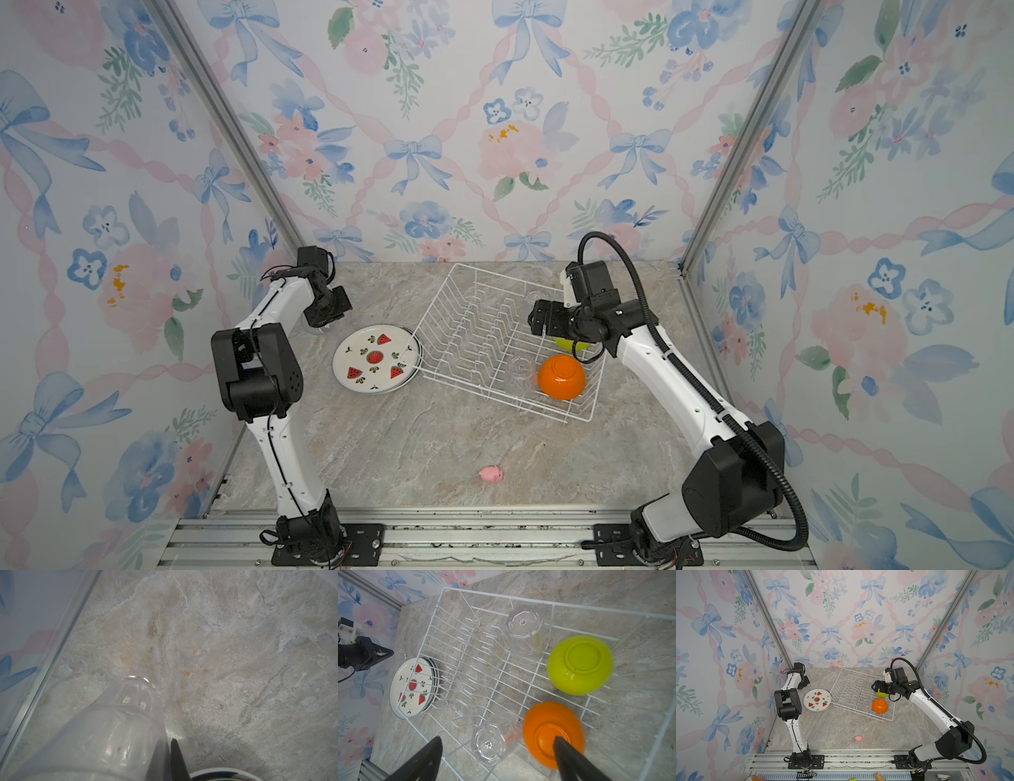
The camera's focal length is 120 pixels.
* **lateral and vertical fingertip move to the upturned lime-green bowl seen at (580, 665):** 0.137 meters right / 0.015 meters up.
* **the upturned lime-green bowl seen at (580, 665) distance along gripper axis:** 0.116 meters.
